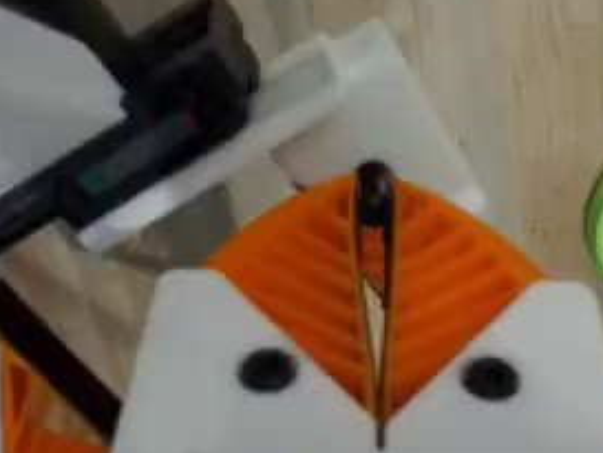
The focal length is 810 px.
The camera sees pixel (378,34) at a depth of 19.5 cm.
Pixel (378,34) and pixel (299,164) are 3.8 cm apart.
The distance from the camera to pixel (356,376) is 14.7 cm.
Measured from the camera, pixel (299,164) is 20.1 cm away.
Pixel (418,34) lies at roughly 37.4 cm from the camera.
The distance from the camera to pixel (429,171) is 20.6 cm.
